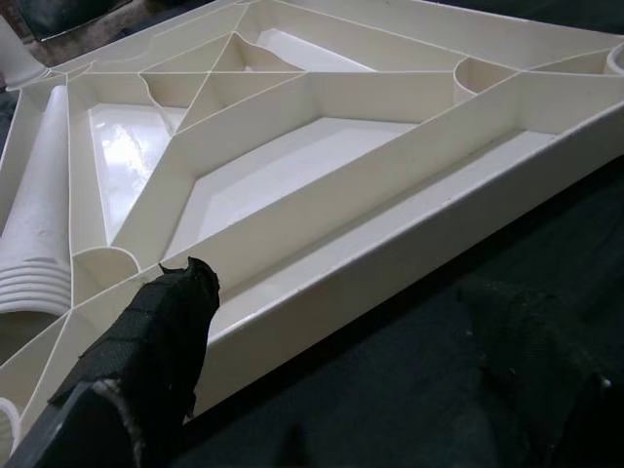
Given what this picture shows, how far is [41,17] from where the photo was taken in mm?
824

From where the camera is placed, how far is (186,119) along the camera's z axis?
10.43 inches

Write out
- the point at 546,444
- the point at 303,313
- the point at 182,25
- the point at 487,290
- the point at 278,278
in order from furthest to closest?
1. the point at 182,25
2. the point at 278,278
3. the point at 303,313
4. the point at 487,290
5. the point at 546,444

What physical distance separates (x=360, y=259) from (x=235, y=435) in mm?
73

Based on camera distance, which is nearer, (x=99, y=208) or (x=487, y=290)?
(x=487, y=290)

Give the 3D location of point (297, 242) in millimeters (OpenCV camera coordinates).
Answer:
(-9, 4, 182)

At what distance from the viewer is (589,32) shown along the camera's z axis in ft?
0.639

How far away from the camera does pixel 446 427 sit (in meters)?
0.118

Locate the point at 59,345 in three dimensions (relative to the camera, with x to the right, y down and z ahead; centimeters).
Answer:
(-8.6, 3.7, 13.2)

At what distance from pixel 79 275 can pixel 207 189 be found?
0.320ft

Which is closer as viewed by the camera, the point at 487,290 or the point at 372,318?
the point at 487,290

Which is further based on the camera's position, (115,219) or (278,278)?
(115,219)

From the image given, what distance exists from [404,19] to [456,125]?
0.504 ft

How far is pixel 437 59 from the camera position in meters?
0.248

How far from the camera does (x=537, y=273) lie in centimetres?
14.5

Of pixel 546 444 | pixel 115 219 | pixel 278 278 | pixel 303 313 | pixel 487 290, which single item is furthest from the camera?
pixel 115 219

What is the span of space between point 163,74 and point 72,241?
20.2 centimetres

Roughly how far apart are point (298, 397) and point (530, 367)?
85 mm

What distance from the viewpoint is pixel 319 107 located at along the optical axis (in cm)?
27.1

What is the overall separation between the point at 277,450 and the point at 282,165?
6.42 inches

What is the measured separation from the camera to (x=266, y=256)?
178mm

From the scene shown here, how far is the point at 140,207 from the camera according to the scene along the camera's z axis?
201mm

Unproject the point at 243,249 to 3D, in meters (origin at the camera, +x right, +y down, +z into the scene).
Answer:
(-0.031, 0.006, 0.170)
